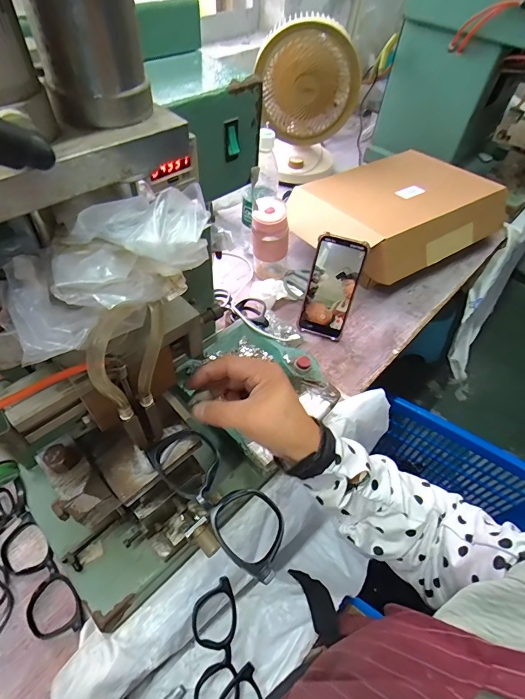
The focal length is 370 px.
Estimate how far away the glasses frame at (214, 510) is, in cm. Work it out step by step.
Opposite edges: (156, 443), (273, 578)
True size parallel to the image plane ≈ 13.7 cm
Apparent size = √((273 − 156)² + (578 − 443)²) = 179 px
Depth = focal length × true size / apparent size = 370 × 13.7 / 179 = 28.3 cm
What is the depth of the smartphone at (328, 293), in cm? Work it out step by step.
Opposite edges: (345, 238), (318, 335)
True size parallel to the image plane ≈ 16.5 cm
Apparent size = √((345 − 318)² + (335 − 238)²) = 101 px
Depth = focal length × true size / apparent size = 370 × 16.5 / 101 = 60.4 cm
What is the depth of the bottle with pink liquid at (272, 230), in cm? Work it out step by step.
Opposite edges: (269, 196), (269, 263)
True size parallel to the image plane ≈ 11.9 cm
Apparent size = 263 − 196 = 67 px
Depth = focal length × true size / apparent size = 370 × 11.9 / 67 = 65.7 cm
